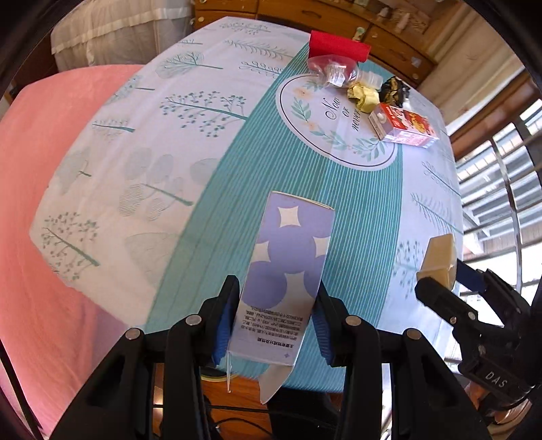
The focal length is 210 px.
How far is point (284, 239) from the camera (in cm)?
9.4
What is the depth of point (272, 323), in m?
0.09
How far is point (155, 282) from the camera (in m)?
0.17
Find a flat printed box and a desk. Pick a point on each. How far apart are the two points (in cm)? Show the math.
Flat printed box: at (288, 257), depth ≈ 9.3 cm
Desk: at (209, 210), depth ≈ 19.4 cm
Gap across the image ≈ 7.3 cm
Depth gap = 19.4 - 9.3 = 10.1 cm
Straight-line distance = √(gap across the image² + depth gap²) = √(7.3² + 10.1²) = 12.5 cm
